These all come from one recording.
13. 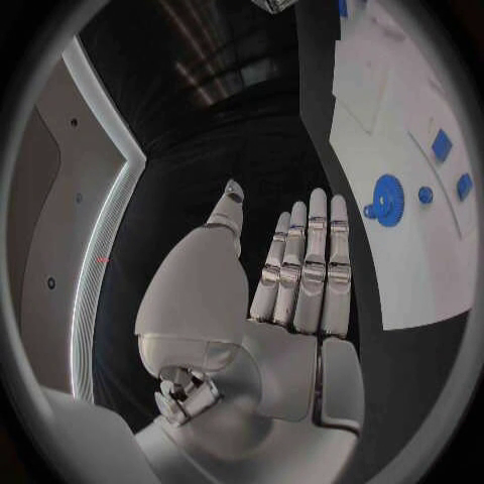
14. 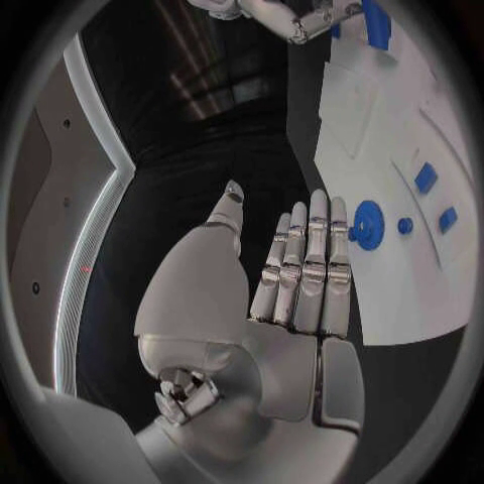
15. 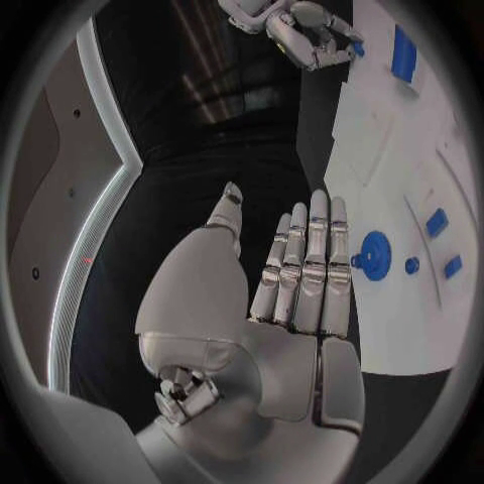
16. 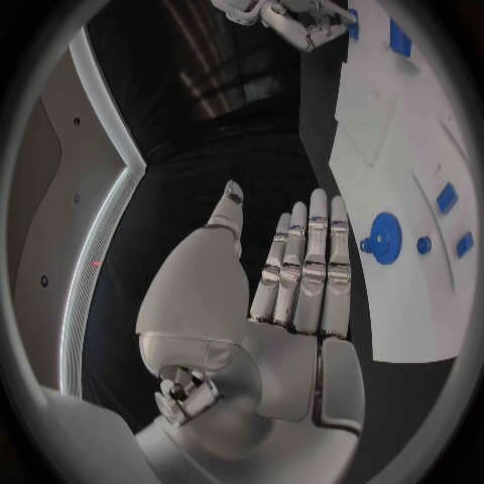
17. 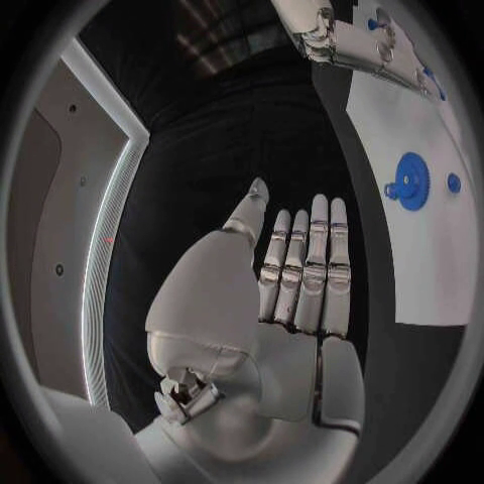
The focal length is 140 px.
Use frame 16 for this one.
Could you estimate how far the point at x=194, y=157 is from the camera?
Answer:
118.4 centimeters
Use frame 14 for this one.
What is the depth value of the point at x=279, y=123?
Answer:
107.3 centimeters
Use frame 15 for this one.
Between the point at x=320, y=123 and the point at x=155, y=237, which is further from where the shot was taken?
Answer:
the point at x=155, y=237
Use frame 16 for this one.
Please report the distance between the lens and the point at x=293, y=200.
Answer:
78.8 centimeters
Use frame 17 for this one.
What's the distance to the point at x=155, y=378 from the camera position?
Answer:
59.8 centimeters
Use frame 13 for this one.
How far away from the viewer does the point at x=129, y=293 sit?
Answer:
78.8 centimeters
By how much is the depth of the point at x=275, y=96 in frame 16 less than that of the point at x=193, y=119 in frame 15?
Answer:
15.6 centimeters
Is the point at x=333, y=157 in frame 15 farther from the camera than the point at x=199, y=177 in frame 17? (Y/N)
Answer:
N
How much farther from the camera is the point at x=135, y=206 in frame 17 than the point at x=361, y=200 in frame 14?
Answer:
85.7 centimeters
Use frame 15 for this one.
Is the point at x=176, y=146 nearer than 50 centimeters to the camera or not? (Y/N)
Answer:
N
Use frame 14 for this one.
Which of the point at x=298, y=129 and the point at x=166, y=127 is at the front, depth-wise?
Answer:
the point at x=298, y=129
